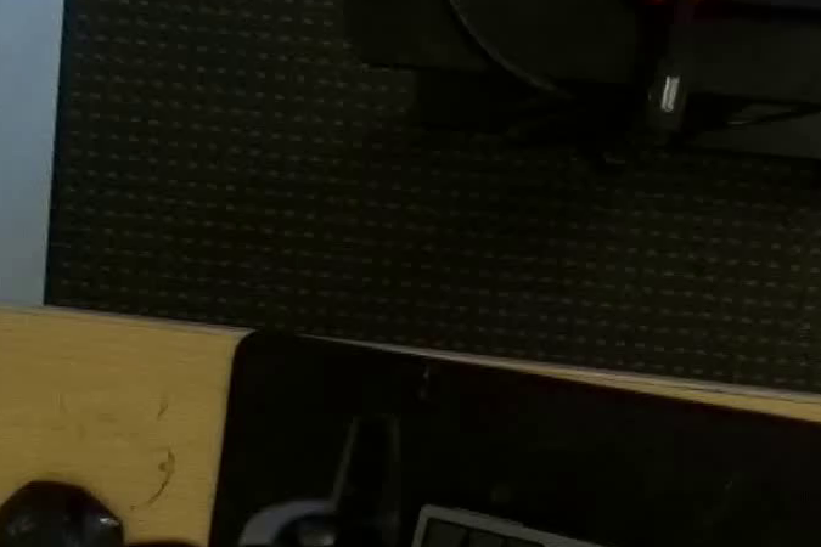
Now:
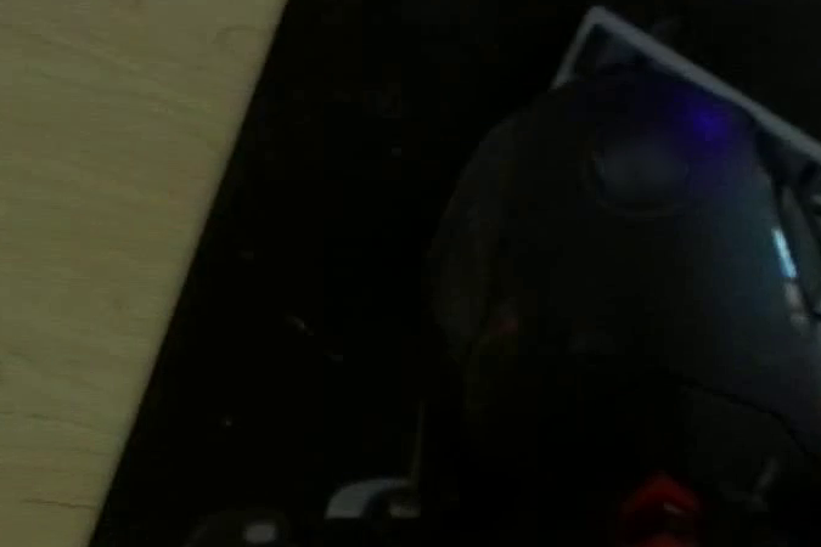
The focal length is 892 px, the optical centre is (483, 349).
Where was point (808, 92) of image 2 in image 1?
[645, 513]
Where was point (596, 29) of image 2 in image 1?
[431, 521]
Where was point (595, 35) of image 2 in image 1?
[430, 525]
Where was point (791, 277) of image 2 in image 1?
out of view
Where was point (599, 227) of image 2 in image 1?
out of view
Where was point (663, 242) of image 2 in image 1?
out of view
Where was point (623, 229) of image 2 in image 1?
out of view
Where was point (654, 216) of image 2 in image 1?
out of view
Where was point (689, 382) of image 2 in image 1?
out of view
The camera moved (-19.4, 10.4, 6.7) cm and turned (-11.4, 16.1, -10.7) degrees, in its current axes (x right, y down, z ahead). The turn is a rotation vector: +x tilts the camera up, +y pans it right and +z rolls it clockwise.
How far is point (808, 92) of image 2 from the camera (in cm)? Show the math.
Same point in image 1: (645, 513)
Lens distortion: small
With the camera's turn undone = (645, 513) rotated by (11.4, -16.1, 10.7) degrees = (376, 336)
Parallax in x = 376 - 808 = -432 px
Pixels from centre = 376 - 483 = -107 px
Depth = (focal length · move right - pixels from centre · move ahead) / parallax = (892 · (-19.4) - (-107) · 6.7) / (-432) = (-17304.8 - (-716.9)) / (-432) = -16587.9 / (-432) = 38.4 cm
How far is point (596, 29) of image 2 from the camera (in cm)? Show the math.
Same point in image 1: (431, 521)
Lens distortion: small
With the camera's turn undone = (431, 521) rotated by (11.4, -16.1, 10.7) degrees = (156, 309)
Parallax in x = 156 - 596 = -440 px
Pixels from centre = 156 - 483 = -327 px
Depth = (focal length · move right - pixels from centre · move ahead) / parallax = (892 · (-19.4) - (-327) · 6.7) / (-440) = (-17304.8 - (-2190.9)) / (-440) = -15113.9 / (-440) = 34.3 cm
